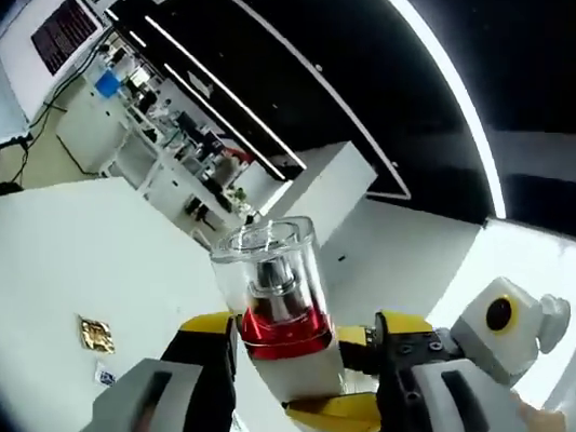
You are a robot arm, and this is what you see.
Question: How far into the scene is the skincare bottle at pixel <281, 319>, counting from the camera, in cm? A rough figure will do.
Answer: Approximately 8 cm

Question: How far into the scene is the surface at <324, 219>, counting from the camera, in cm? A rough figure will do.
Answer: Approximately 311 cm

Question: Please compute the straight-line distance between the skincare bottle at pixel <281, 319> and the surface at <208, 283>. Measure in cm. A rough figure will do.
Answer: Approximately 78 cm

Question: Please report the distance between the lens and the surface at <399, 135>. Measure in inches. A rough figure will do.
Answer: Approximately 99 in

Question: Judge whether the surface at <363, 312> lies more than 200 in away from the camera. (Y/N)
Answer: N

